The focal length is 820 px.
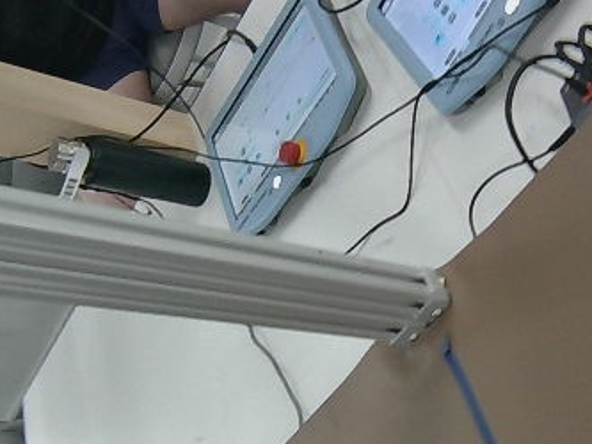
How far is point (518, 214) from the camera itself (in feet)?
2.027

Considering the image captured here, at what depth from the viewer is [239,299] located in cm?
57.1

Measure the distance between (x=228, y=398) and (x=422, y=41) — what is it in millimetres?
551

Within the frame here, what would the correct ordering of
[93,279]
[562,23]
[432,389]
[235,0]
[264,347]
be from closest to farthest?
1. [93,279]
2. [432,389]
3. [562,23]
4. [264,347]
5. [235,0]

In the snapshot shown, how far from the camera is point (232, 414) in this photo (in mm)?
1111

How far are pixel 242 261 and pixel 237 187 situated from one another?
60.8 cm

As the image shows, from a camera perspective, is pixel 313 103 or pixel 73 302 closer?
pixel 73 302

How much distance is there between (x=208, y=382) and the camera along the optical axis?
1.176 m

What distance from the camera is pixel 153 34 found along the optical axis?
5.245 feet

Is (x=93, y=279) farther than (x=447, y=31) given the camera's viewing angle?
No

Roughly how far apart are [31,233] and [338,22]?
63.9 cm

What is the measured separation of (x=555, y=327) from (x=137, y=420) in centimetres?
92.3

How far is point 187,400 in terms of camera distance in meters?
1.221

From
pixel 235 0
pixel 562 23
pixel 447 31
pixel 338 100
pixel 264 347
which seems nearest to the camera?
pixel 562 23

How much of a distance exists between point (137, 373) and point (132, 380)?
0.075 feet

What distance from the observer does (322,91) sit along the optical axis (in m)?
1.011

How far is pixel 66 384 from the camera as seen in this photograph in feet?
5.335

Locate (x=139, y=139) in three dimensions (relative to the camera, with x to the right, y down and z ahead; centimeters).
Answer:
(-23.3, -12.3, 127.3)

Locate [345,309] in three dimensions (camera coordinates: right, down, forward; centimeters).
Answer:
(3.7, 6.6, 61.6)

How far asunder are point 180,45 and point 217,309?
1.093 meters

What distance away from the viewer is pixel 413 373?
0.681 m

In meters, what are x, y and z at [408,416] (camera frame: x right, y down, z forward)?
(0.094, 0.164, 0.679)

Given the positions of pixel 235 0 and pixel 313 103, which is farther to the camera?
pixel 235 0
